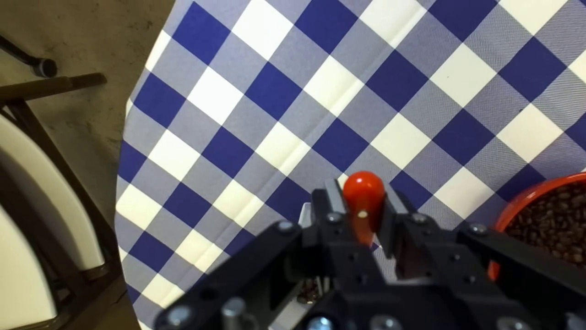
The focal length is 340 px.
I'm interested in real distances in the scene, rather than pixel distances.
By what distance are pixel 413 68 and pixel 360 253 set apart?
0.850 feet

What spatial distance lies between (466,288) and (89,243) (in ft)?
3.257

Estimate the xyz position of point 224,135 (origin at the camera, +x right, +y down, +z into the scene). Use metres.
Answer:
(-0.072, -0.030, 0.354)

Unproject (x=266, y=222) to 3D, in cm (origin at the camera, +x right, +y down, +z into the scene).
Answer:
(-2.9, 6.5, 38.0)

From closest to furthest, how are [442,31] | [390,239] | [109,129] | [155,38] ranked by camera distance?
[390,239] → [442,31] → [155,38] → [109,129]

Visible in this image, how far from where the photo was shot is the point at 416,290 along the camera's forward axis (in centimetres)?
9.4

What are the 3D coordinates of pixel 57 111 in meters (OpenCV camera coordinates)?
(-0.939, -0.213, 1.347)

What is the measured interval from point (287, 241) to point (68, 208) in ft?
3.143

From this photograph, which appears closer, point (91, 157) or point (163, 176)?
point (163, 176)

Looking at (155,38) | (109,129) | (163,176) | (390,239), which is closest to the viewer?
(390,239)

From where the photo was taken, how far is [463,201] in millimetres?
347

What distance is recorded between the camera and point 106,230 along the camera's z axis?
0.971m

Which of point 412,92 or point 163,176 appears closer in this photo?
point 412,92

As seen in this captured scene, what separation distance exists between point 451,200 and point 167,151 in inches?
12.07

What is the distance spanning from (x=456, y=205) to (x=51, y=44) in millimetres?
1484

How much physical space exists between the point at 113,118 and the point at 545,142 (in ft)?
4.546

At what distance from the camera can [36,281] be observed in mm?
679

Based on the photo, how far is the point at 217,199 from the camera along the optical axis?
0.378 m

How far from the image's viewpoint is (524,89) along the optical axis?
0.308m

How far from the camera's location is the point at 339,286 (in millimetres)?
89

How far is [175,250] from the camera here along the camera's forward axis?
40.8 cm

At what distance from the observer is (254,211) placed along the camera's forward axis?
1.238 feet

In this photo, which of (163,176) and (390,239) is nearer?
(390,239)
